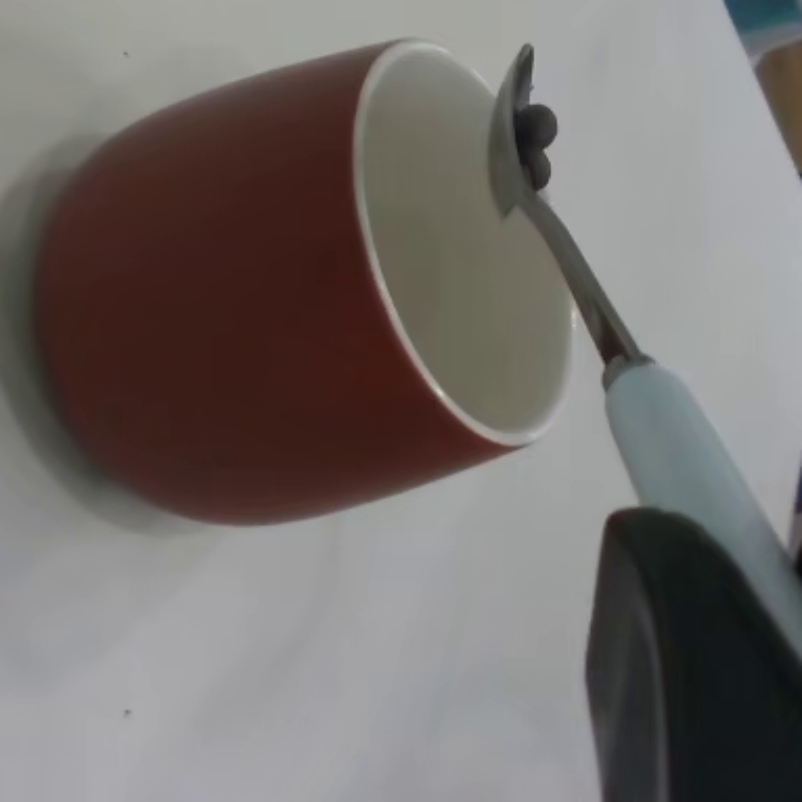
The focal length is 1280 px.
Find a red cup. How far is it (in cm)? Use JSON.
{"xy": [298, 319], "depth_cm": 22.0}
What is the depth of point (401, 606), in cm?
34.7
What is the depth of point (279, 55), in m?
0.364
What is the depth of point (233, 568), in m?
0.300
